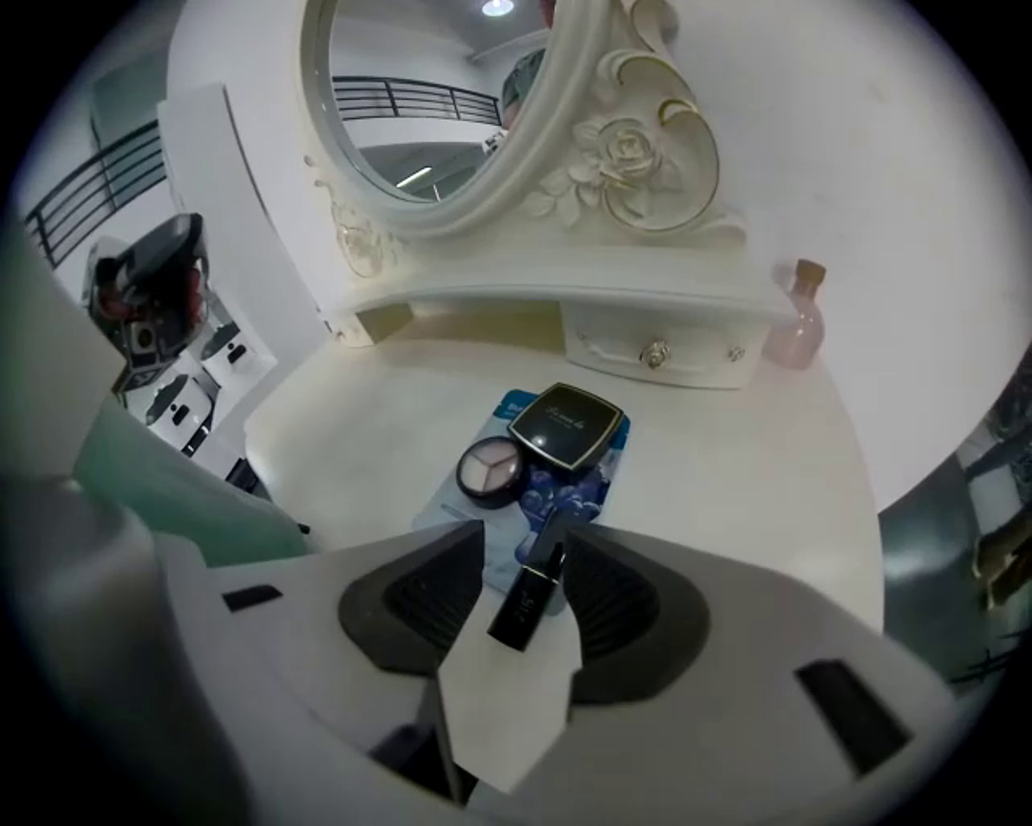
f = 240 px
From where the picture was taken, the round eyeshadow pan at <487, 470> is about 16.4 centimetres away.
In camera coordinates, the square black compact at <565, 428> has a depth of 17.1 centimetres.
The estimated width of the square black compact at <565, 428> is 6.9 centimetres.
The distance between the lens and the blue packet at <589, 486> is 15.4 centimetres.
